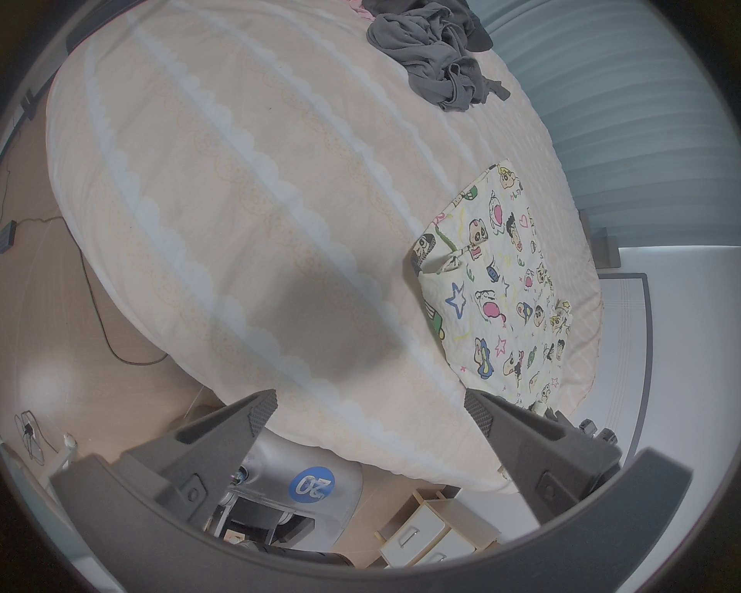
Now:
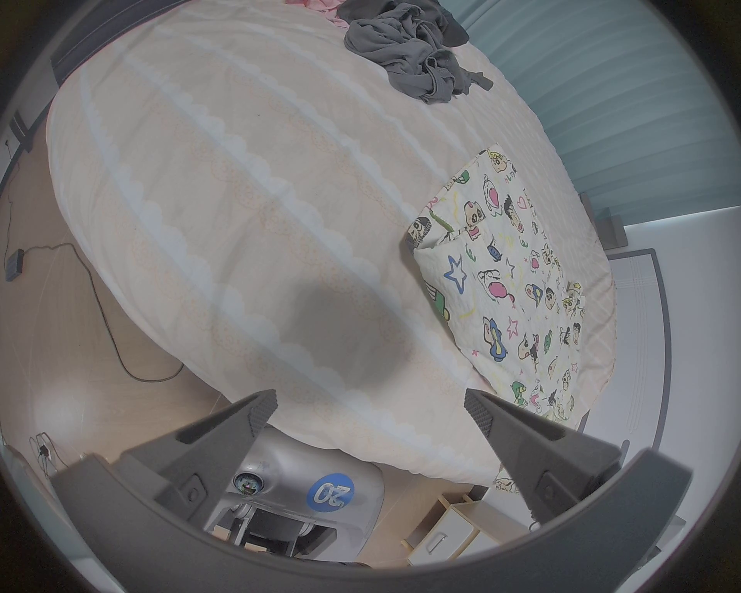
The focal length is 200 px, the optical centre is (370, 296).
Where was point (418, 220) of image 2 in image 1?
[424, 237]
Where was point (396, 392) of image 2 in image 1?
[387, 403]
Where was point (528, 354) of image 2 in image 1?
[512, 371]
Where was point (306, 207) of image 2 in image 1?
[313, 218]
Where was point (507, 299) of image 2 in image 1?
[499, 319]
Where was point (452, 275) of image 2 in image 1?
[453, 300]
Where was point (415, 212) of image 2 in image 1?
[421, 228]
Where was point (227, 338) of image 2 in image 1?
[227, 348]
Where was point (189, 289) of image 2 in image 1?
[188, 297]
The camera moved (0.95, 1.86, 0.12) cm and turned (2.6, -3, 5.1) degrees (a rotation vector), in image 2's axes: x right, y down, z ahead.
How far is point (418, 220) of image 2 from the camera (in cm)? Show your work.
Match in image 1: (424, 237)
Lens distortion: small
Corrected for the turn = (424, 237) rotated by (-2.6, 3, -5.1) degrees = (430, 241)
Parallax in y = 241 - 220 = 21 px
Pixels from centre = 241 - 296 = -55 px
Depth = (focal length * move down - pixels from centre * move ahead) / parallax = (200 * 1.86 - (-55) * 0.12) / 21 = (372 - (-6.6)) / 21 = 378.6 / 21 = 18.0 cm
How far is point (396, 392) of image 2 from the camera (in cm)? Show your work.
Match in image 1: (387, 403)
Lens distortion: too large to triangulate
Depth ~ 15.4 cm
